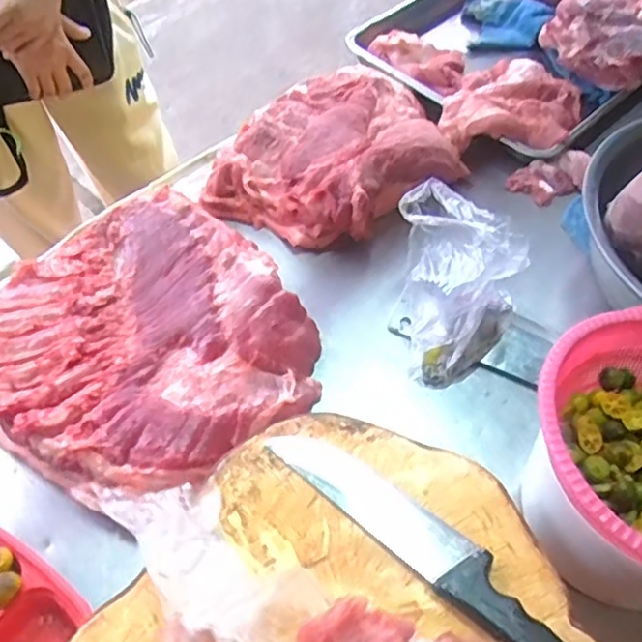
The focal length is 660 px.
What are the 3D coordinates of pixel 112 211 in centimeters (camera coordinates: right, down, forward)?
(-24.9, -13.1, 78.6)

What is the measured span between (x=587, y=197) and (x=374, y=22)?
1.706ft

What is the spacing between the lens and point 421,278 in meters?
0.706

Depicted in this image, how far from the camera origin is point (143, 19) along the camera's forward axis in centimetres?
260.9

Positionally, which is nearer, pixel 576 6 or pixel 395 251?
pixel 395 251

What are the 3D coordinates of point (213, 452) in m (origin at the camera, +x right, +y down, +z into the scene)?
(-0.103, 0.126, 0.628)

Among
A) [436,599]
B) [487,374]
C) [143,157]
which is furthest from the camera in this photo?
[143,157]

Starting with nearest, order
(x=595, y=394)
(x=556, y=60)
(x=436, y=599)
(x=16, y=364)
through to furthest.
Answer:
(x=436, y=599)
(x=595, y=394)
(x=16, y=364)
(x=556, y=60)

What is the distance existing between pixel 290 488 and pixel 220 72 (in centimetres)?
213.9

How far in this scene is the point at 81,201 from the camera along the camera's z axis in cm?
184.9

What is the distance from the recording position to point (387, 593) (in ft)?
1.673

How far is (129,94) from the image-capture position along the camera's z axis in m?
1.164

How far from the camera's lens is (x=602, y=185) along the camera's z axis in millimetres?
754

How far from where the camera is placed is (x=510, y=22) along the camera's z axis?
1.111m

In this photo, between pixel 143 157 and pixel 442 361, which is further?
pixel 143 157

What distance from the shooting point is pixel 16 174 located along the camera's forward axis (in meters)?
1.170

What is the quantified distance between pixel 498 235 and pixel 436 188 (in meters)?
0.088

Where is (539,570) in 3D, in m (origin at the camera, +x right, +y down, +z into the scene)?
(0.173, 0.197, 0.519)

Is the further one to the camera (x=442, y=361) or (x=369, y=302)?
(x=369, y=302)

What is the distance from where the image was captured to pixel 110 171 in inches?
50.23

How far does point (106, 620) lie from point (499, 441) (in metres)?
0.435

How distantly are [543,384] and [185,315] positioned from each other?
1.228 ft

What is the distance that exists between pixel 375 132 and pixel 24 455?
0.573 m
